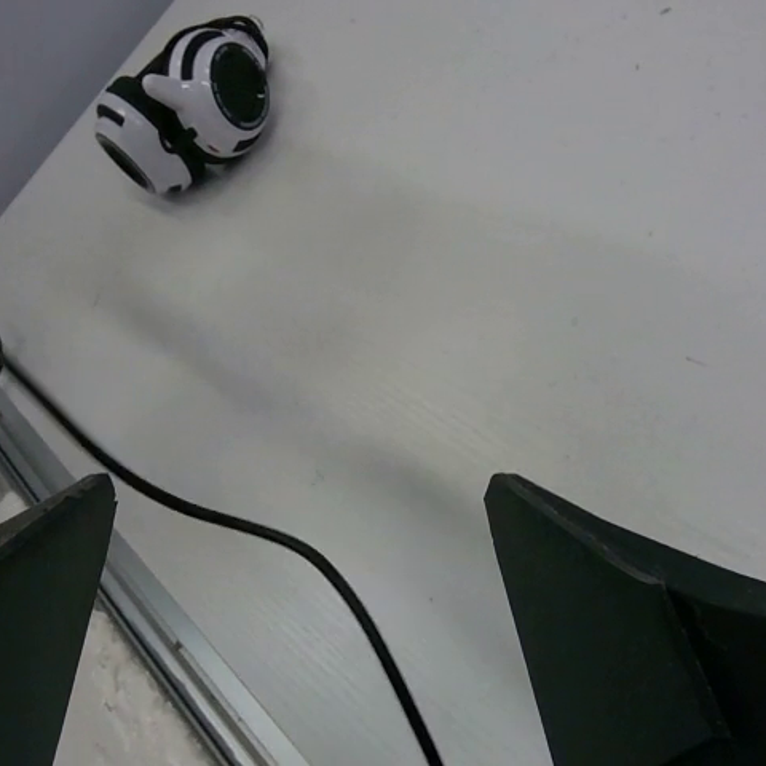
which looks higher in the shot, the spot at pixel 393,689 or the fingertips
In the shot, the fingertips appear higher than the spot at pixel 393,689.
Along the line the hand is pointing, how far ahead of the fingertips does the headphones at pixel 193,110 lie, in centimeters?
Roughly 39.7 cm ahead of the tips.
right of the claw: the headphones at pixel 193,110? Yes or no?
No
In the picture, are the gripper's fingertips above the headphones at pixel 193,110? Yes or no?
No.
